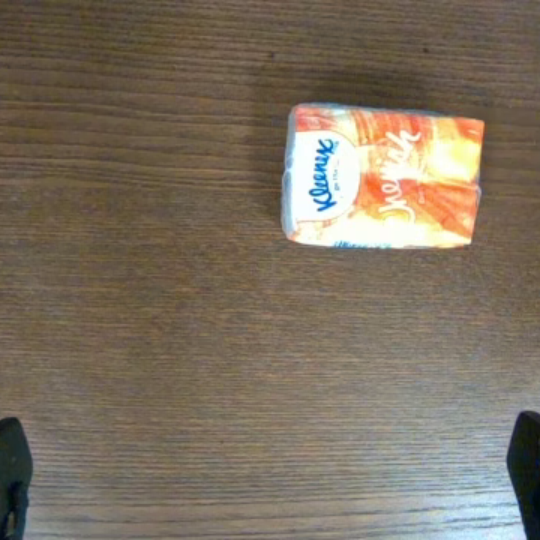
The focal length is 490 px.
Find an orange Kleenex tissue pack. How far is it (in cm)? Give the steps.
Position in the image: (380, 185)
Edges: (286, 171), (478, 187)
Apparent size = √((478 − 286)² + (187 − 171)²) = 193 px
True size ≈ 7.7 cm
Distance = focal length × true size ÷ apparent size = 490 × 7.7 ÷ 193 = 19.5 cm
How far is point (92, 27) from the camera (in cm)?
20.1
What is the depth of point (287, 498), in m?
0.22
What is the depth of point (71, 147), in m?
0.20
